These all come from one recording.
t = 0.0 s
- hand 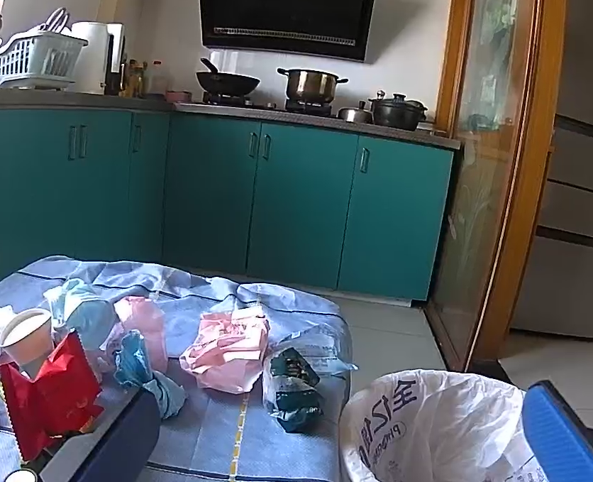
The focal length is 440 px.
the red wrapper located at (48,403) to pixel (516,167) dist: 122 centimeters
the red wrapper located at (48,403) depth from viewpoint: 24 centimeters
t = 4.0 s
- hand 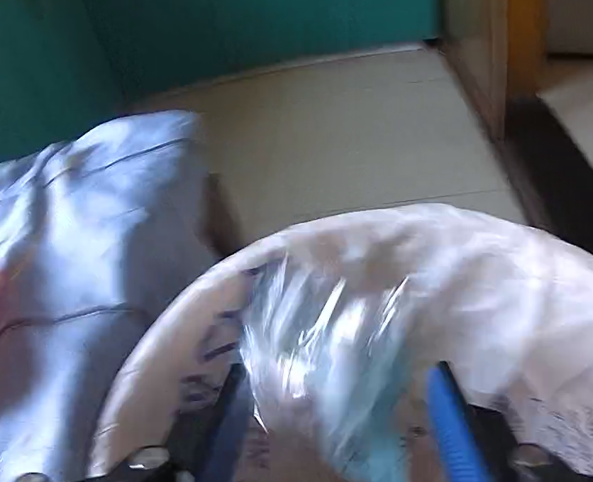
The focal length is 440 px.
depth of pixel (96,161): 38 centimeters
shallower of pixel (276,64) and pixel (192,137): pixel (192,137)
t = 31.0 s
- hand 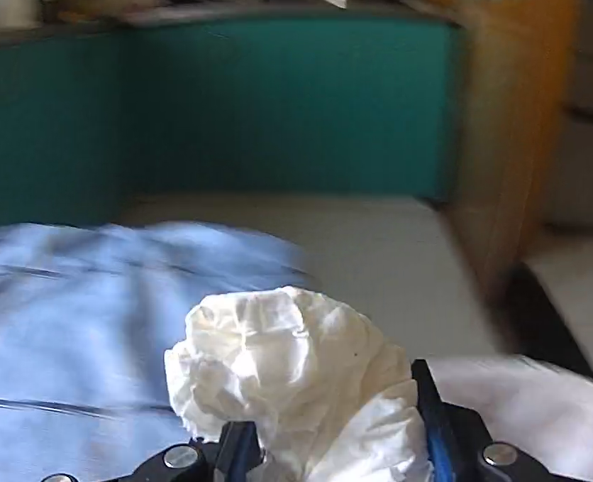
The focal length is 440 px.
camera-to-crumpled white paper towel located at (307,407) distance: 10 centimeters
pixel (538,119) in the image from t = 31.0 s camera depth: 93 centimeters
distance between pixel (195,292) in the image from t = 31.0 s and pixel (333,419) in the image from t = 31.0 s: 25 centimeters
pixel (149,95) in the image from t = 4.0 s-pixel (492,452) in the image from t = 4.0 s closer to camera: pixel (492,452) in the image from t = 4.0 s
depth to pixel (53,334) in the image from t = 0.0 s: 30 centimeters
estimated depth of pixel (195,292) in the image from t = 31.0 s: 33 centimeters
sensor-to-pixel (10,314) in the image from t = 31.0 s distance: 31 centimeters
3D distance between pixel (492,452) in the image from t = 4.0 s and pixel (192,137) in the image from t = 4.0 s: 37 centimeters
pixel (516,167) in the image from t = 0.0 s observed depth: 112 centimeters
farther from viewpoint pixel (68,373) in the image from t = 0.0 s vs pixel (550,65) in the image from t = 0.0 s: pixel (550,65) in the image from t = 0.0 s
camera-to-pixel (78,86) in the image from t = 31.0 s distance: 123 centimeters
